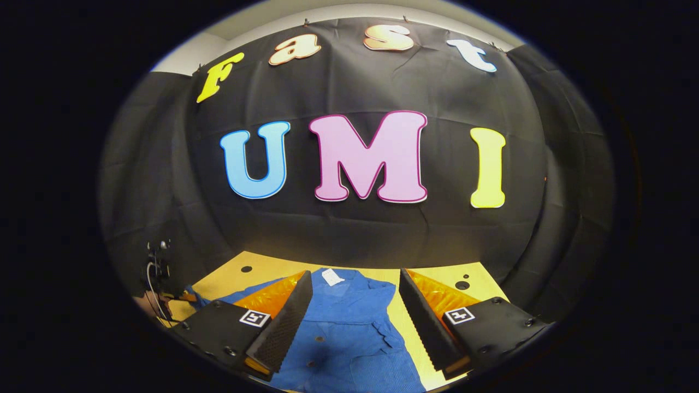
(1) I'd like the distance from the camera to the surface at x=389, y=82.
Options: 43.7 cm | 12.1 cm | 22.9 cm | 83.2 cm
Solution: 43.7 cm
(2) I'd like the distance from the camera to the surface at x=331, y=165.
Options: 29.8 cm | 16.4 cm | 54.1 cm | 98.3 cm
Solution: 54.1 cm
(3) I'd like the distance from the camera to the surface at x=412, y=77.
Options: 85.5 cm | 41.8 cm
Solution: 41.8 cm
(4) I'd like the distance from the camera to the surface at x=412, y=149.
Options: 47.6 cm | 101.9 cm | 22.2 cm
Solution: 47.6 cm
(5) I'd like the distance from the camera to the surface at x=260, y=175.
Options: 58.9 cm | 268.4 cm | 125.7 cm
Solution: 58.9 cm
